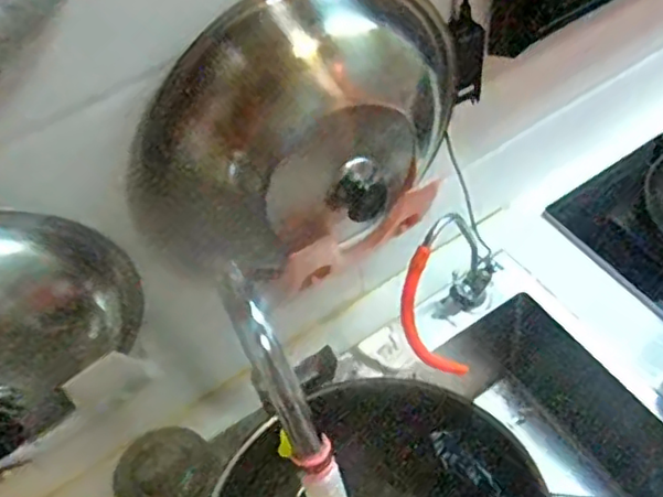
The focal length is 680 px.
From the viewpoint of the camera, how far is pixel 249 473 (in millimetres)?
672

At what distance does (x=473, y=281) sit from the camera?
0.862 metres

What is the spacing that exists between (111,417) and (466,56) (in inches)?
22.10

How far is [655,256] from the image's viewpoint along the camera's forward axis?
0.875m

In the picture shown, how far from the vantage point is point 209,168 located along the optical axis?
0.608 m

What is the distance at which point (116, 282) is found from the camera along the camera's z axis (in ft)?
2.061

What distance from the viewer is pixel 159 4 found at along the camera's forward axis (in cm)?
64.6

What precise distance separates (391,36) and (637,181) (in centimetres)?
46.1

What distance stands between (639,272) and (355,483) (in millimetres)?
491

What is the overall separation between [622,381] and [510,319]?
0.544ft

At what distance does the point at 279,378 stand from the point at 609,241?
2.033ft

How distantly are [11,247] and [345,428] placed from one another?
1.144 feet

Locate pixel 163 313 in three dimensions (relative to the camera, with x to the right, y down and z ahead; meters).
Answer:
(-0.183, 0.077, 0.801)

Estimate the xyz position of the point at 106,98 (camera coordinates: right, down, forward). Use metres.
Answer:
(-0.185, -0.124, 0.630)

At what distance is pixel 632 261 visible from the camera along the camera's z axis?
896 mm

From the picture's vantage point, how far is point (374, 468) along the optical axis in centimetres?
69.5

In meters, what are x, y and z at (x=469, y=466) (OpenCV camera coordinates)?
(0.147, 0.230, 0.689)

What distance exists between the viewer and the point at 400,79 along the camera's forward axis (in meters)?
0.650
